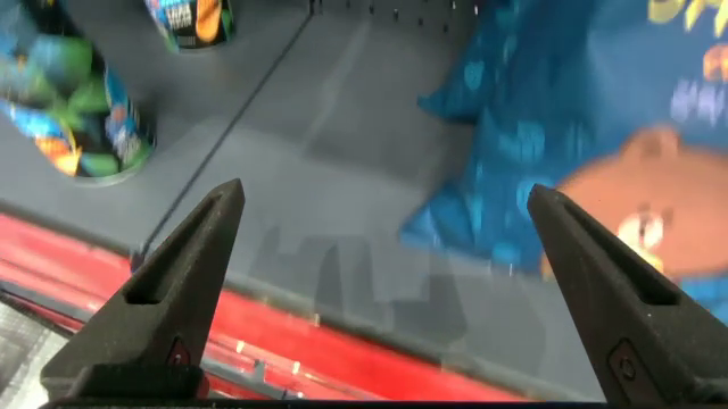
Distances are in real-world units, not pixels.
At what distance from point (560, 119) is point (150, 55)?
0.351m

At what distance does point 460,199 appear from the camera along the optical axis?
226 millimetres

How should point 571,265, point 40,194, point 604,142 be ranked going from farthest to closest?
point 40,194 > point 604,142 > point 571,265

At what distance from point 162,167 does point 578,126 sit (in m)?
0.266

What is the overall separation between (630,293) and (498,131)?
5.02 inches

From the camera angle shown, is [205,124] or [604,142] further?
[205,124]

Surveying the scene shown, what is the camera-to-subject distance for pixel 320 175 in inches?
10.87

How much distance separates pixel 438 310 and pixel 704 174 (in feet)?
0.466

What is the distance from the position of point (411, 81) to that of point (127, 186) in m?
0.245

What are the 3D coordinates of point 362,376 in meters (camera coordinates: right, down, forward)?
(-0.002, 0.103, 0.224)

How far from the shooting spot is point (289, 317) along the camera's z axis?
222mm

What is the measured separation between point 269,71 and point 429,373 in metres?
0.280

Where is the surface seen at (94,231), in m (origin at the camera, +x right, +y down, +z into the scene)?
(-0.177, 0.016, 0.242)

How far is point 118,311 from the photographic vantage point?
0.074m

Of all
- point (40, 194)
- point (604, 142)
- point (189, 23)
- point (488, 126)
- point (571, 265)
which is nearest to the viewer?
point (571, 265)

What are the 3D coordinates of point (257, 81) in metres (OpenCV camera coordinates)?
(-0.095, -0.111, 0.328)

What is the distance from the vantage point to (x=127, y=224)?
0.808 feet

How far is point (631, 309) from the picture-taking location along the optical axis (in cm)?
7.8

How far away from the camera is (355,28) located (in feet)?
1.237

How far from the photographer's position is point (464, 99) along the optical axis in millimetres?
284

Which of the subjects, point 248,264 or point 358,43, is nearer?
point 248,264

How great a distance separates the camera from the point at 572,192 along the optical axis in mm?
172
